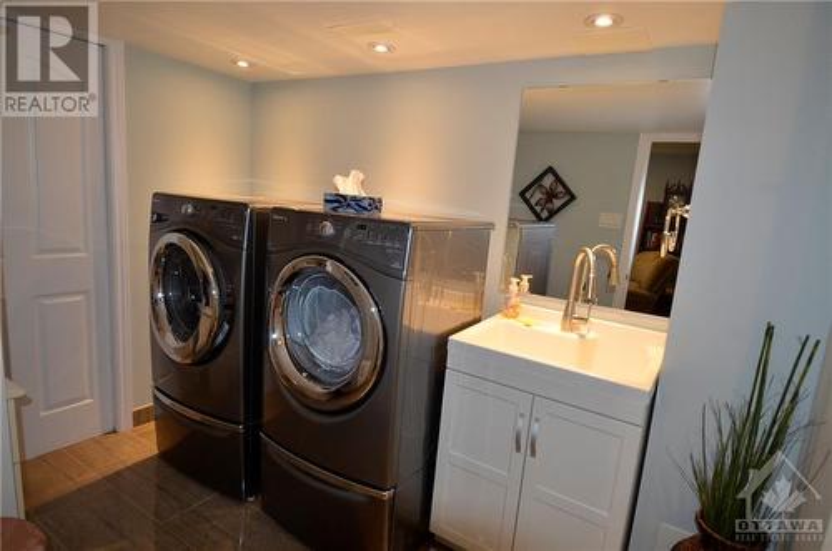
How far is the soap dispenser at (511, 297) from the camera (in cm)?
214.6
